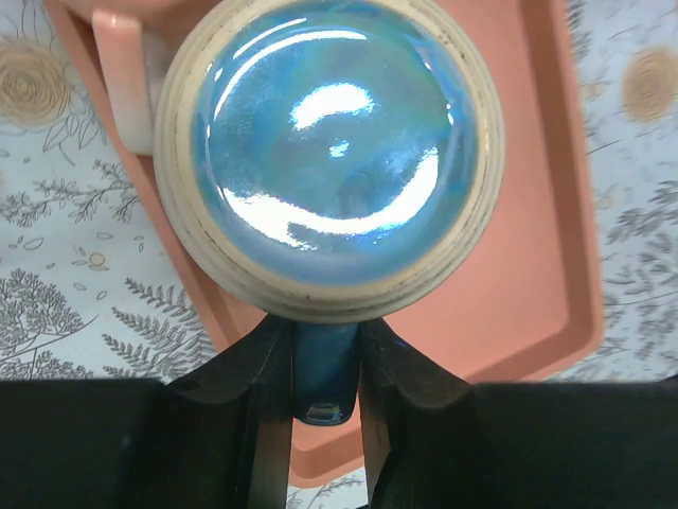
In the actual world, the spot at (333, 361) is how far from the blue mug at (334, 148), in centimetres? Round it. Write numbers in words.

six centimetres

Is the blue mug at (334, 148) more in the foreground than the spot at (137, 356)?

yep

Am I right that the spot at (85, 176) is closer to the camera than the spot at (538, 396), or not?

nope

